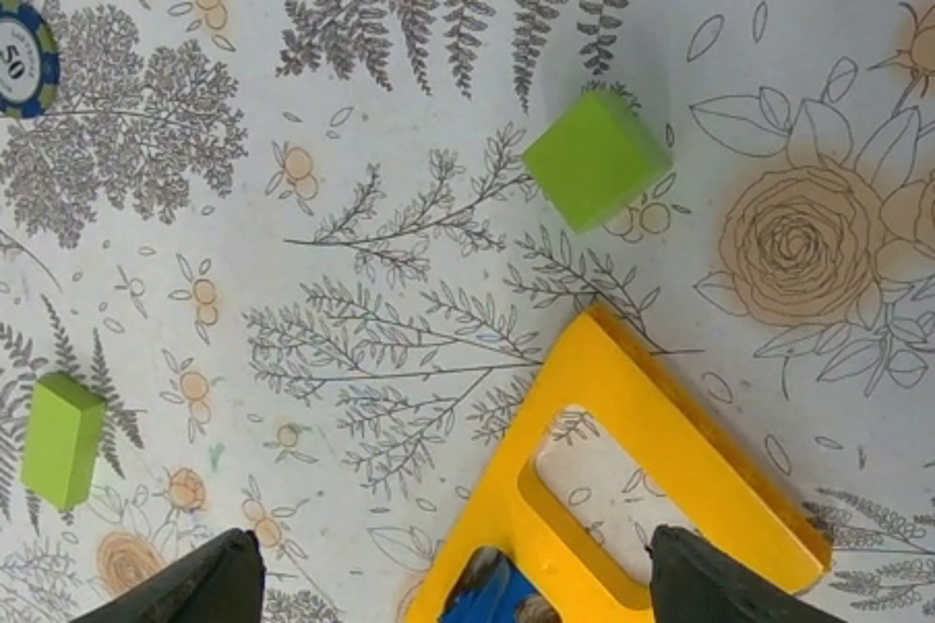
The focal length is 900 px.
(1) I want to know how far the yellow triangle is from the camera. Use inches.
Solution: About 9.7 in.
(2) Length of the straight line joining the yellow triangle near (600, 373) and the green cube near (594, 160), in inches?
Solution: Just about 2.3 in.
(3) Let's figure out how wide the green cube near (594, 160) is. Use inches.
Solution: The green cube near (594, 160): about 1.1 in.
